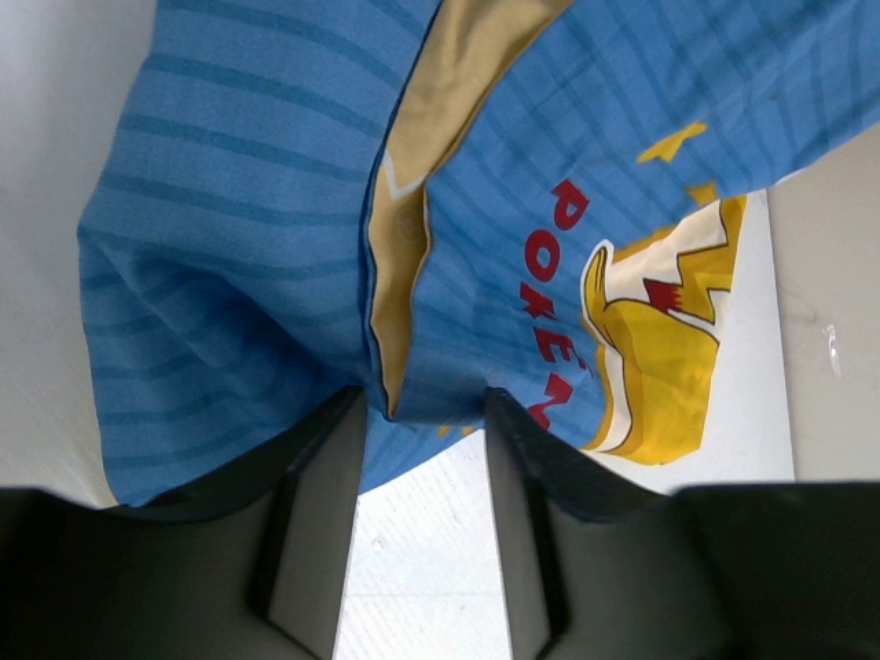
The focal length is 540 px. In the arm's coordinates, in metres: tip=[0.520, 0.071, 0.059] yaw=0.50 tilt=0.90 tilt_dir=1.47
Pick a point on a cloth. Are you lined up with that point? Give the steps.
Cloth: at (227, 257)
Going straight down, the gripper lands at: (422, 396)
Error right in the picture: about -0.050 m
Error up in the picture: about 0.039 m
Picture right, in the arm's axes = (cos(yaw), sin(yaw)) = (cos(0.50), sin(0.50)) = (0.878, 0.479)
Picture up, in the arm's axes = (-sin(yaw), cos(yaw)) = (-0.479, 0.878)
Move = error right * picture right + error up * picture up = -0.050 * (0.878, 0.479) + 0.039 * (-0.479, 0.878) = (-0.063, 0.010) m
Target = tip + move = (0.520, 0.071) + (-0.063, 0.010) = (0.457, 0.081) m
Distance to move = sqrt((-0.063)^2 + 0.010^2) = 0.064 m
Lined up (within 0.02 m)? 0.064 >= 0.02, so no
